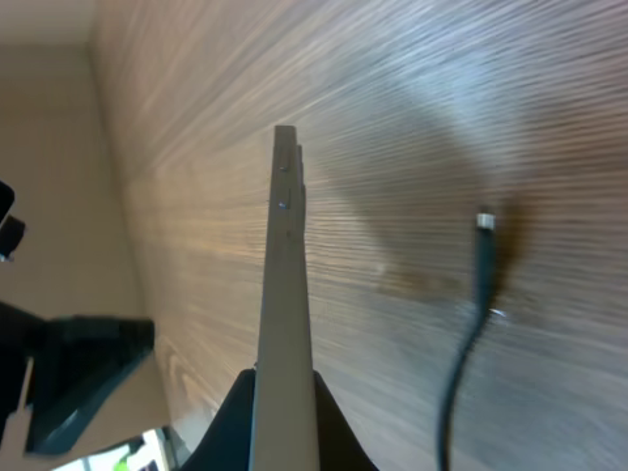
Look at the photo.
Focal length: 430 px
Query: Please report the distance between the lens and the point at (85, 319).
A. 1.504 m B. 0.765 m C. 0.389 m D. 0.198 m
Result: D
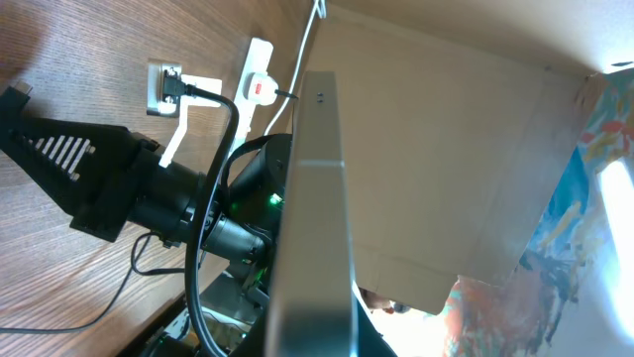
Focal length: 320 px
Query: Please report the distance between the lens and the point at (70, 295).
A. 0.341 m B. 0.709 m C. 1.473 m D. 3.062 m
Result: A
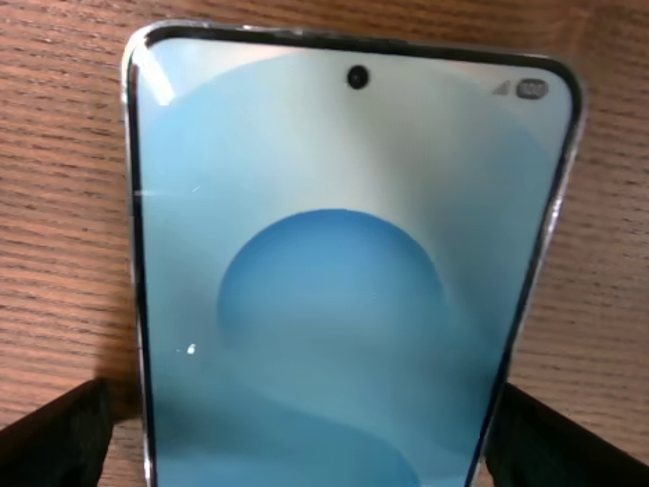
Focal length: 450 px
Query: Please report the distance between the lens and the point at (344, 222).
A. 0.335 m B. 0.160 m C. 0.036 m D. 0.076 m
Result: D
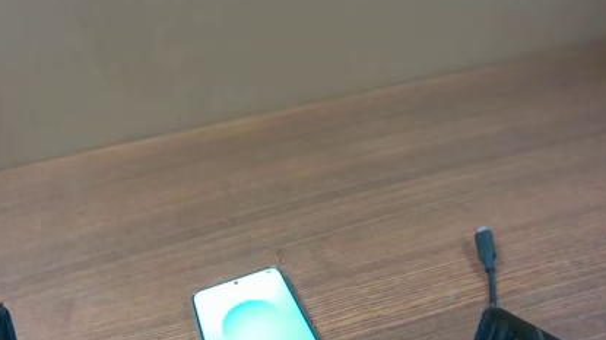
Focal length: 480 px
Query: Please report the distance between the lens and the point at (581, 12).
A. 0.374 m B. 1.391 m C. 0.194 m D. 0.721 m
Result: D
